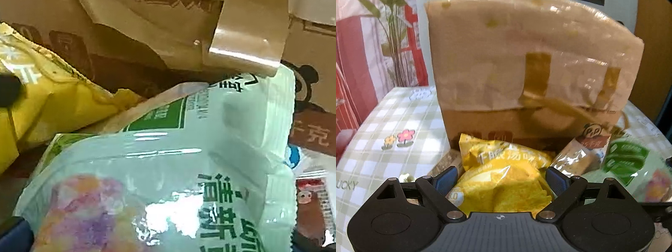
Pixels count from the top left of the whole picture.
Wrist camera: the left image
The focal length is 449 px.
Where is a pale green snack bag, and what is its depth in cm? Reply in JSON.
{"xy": [146, 186], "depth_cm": 11.7}
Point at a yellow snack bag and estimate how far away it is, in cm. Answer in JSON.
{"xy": [49, 102], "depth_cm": 24.9}
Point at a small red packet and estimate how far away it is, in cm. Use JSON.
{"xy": [314, 204], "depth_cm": 23.2}
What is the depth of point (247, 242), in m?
0.11
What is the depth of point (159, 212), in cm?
11.2
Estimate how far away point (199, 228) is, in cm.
10.9
